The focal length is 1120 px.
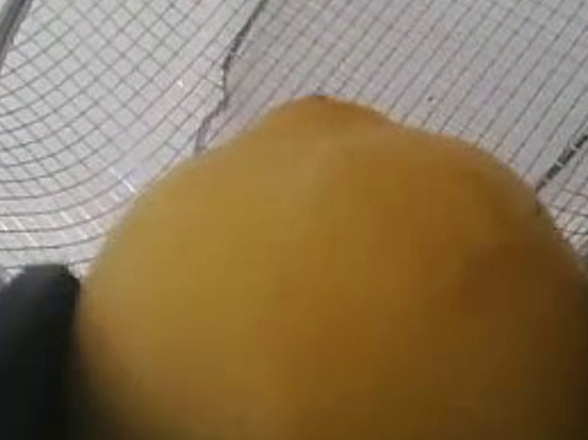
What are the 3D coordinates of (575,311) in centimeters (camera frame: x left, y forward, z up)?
(-2.6, 10.4, -0.8)

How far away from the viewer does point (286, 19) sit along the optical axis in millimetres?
382

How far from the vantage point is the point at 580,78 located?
340 mm

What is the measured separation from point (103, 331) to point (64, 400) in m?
0.012

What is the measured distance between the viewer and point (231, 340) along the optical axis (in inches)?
3.76

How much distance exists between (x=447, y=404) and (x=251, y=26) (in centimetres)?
30.3

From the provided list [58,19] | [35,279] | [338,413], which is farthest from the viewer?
[58,19]

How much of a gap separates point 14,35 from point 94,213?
60mm

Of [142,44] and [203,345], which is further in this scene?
[142,44]

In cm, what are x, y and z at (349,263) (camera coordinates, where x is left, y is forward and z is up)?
(-0.5, 9.5, -0.4)

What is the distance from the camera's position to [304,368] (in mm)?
94

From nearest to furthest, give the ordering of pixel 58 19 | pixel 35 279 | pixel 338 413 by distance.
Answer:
pixel 338 413
pixel 35 279
pixel 58 19

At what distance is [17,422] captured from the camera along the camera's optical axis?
10.1 cm

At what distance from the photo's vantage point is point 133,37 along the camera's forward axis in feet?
1.228

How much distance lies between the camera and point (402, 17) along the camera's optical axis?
0.369 metres

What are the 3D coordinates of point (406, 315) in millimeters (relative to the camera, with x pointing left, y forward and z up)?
(-9, 94, -8)

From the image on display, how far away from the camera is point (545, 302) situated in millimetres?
101

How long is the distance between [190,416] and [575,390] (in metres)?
0.033

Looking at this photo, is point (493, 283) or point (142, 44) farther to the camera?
point (142, 44)

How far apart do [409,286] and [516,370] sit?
0.011m

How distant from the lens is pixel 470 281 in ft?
0.318

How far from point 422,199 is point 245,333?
0.063ft

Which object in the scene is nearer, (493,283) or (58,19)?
(493,283)
